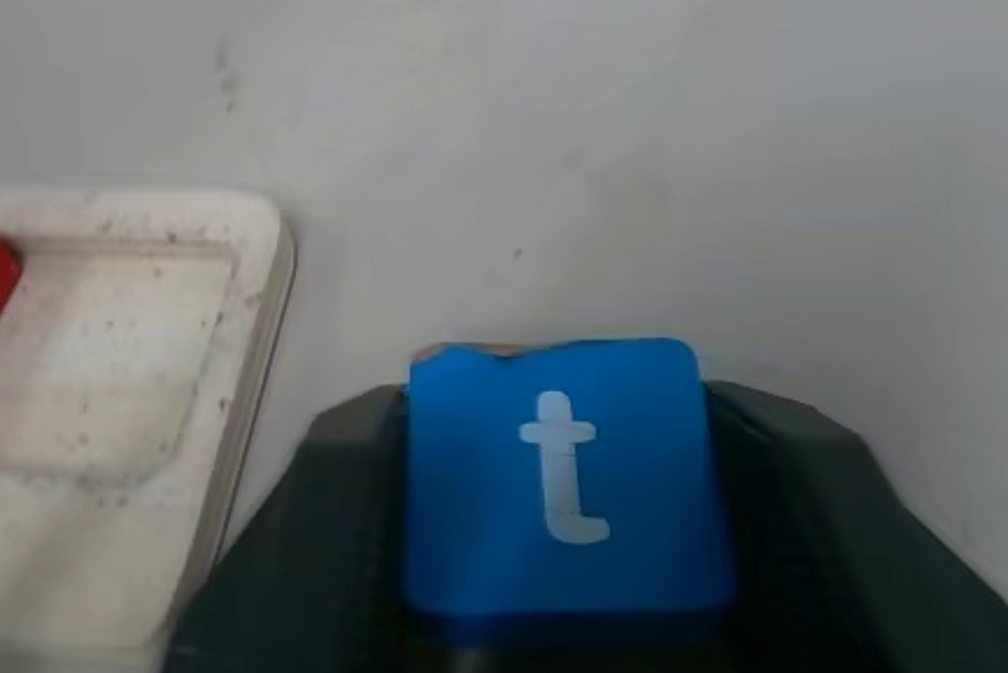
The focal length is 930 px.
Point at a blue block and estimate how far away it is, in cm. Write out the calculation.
Pixel: (564, 501)
Opposite edges: (570, 345), (570, 641)
Span in the image = 641 - 345 = 296 px
Physical span ≈ 2.9 cm
Distance from the camera = focal length * physical span / span in the image = 930 * 2.9 / 296 = 9.1 cm
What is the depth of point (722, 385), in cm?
9.5
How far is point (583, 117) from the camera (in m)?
0.13
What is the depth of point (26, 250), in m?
0.12
